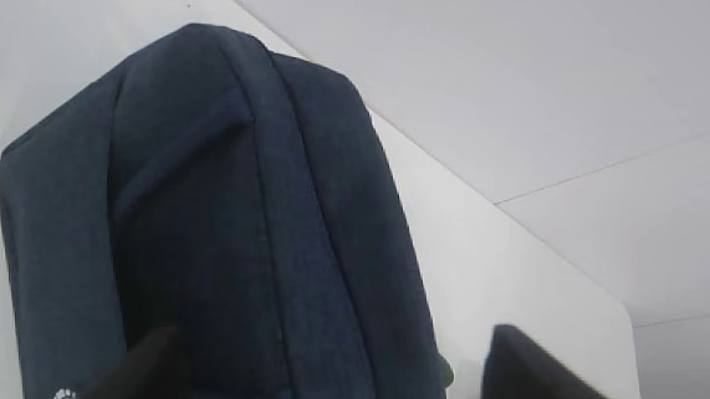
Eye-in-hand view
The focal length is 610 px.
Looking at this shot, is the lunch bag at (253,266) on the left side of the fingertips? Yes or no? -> Yes
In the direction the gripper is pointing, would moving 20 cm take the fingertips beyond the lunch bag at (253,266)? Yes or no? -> Yes
